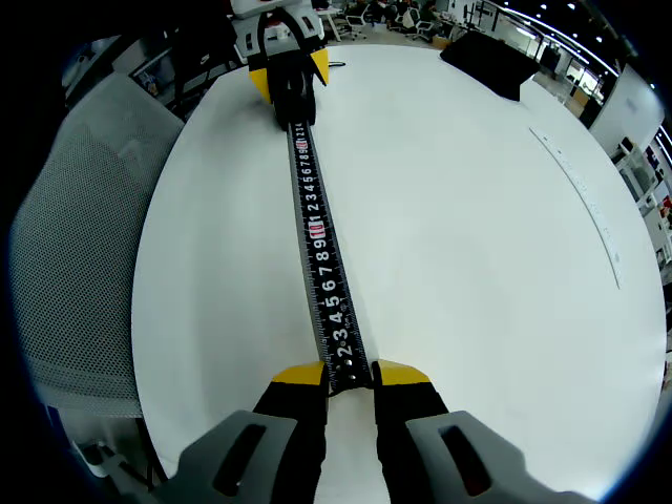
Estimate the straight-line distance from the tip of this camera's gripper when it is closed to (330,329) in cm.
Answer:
2.3

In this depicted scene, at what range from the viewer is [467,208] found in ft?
0.545

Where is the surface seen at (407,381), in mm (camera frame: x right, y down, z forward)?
(26, 50, 78)

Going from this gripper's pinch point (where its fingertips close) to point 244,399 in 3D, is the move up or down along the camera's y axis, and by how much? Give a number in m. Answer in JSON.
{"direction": "down", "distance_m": 0.034}

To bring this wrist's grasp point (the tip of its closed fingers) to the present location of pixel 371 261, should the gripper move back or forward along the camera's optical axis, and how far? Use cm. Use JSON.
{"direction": "forward", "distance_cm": 2.6}

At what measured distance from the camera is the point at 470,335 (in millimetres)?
128

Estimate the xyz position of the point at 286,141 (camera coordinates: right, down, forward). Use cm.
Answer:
(-6.2, -12.5, 20.9)

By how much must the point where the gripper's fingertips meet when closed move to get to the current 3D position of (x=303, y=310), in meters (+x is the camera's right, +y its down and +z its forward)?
(-0.030, -0.028, 0.015)

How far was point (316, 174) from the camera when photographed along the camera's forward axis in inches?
6.94

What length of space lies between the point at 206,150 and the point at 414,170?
248 millimetres

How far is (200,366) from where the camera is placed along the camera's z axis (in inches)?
4.93

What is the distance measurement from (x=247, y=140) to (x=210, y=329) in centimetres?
20.7

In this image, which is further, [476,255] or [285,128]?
[285,128]

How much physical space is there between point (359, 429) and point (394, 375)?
0.062m

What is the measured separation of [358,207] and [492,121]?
0.272 metres

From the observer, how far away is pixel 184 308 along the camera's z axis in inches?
5.64

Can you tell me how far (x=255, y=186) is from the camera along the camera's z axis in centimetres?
18.5

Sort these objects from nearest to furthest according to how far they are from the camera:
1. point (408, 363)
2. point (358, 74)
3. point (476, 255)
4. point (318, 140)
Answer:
point (408, 363) → point (476, 255) → point (318, 140) → point (358, 74)

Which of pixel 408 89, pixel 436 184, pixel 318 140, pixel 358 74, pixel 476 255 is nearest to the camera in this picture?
pixel 476 255

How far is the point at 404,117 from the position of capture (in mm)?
221

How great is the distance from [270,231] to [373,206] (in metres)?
0.082

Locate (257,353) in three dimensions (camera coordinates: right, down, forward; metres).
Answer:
(-0.057, 0.063, 0.130)

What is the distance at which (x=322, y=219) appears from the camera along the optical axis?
0.158m

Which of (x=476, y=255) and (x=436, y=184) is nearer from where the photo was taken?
(x=476, y=255)

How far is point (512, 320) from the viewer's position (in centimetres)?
12.8

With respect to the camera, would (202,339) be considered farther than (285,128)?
No

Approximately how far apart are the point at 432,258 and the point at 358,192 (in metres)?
0.078
